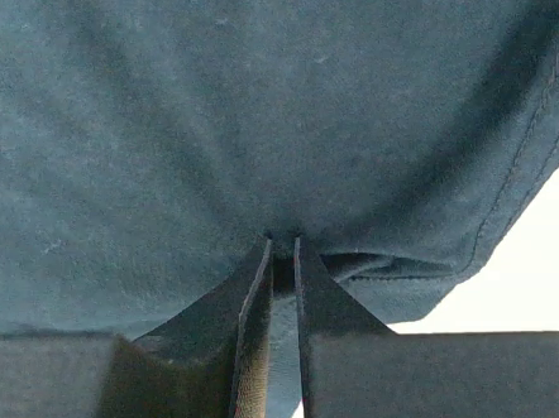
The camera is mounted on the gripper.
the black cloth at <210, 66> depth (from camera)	11 centimeters.
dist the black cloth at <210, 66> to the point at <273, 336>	10 centimeters.
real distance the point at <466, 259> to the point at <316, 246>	5 centimeters.
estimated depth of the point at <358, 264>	15 centimeters.
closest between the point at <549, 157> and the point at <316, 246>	The point at <549, 157>.
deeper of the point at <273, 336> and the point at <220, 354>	The point at <273, 336>.
